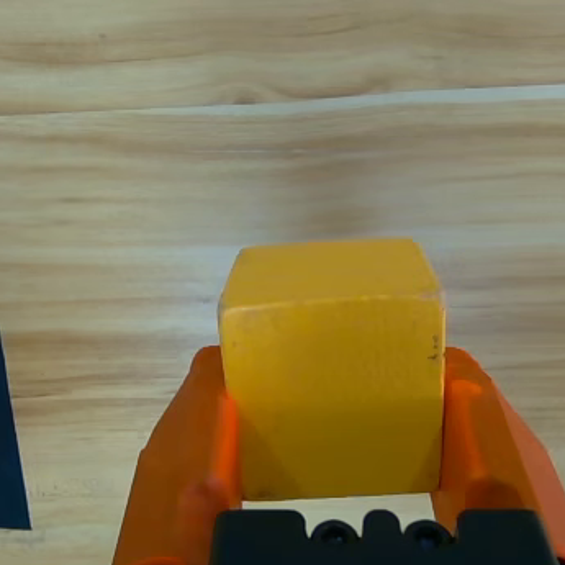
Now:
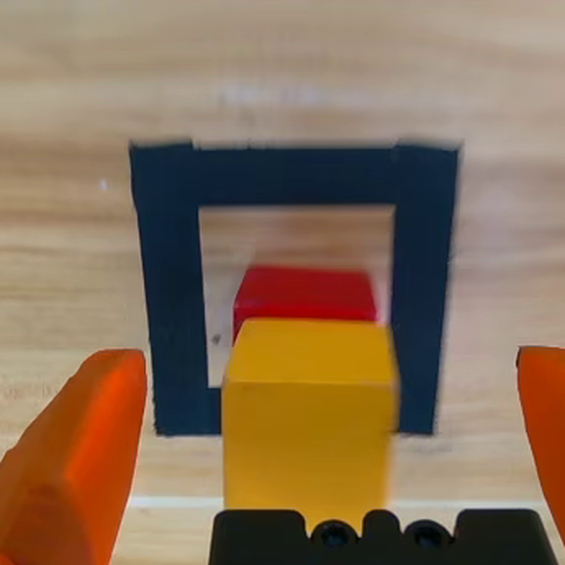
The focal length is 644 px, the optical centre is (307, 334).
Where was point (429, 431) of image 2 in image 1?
[27, 526]
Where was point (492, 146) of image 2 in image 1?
[19, 325]
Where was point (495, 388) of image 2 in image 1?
[66, 492]
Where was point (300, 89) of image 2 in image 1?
out of view
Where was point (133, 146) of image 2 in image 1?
out of view
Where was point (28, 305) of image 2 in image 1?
out of view
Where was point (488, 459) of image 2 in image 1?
[75, 545]
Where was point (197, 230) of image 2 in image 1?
out of view
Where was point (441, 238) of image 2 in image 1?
[0, 386]
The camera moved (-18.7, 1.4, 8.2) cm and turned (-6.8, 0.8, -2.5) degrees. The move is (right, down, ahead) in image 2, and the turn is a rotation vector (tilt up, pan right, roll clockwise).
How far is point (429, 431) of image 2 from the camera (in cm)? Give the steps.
Match in image 1: (27, 526)
Lens distortion: small
With the camera's turn undone = (27, 526) rotated by (6.8, -0.8, 2.5) degrees = (18, 434)
Parallax in x = 18 - 429 = -411 px
Pixels from centre = 18 - 307 = -289 px
Depth = (focal length · move right - pixels from centre · move ahead) / parallax = (644 · (-18.7) - (-289) · 8.2) / (-411) = (-12042.8 - (-2369.8)) / (-411) = -9673 / (-411) = 23.5 cm
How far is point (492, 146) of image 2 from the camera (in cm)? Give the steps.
Match in image 1: (19, 325)
Lens distortion: small
With the camera's turn undone = (19, 325) rotated by (6.8, -0.8, 2.5) degrees = (8, 235)
Parallax in x = 8 - 492 = -484 px
Pixels from centre = 8 - 307 = -299 px
Depth = (focal length · move right - pixels from centre · move ahead) / parallax = (644 · (-18.7) - (-299) · 8.2) / (-484) = (-12042.8 - (-2451.8)) / (-484) = -9591 / (-484) = 19.8 cm
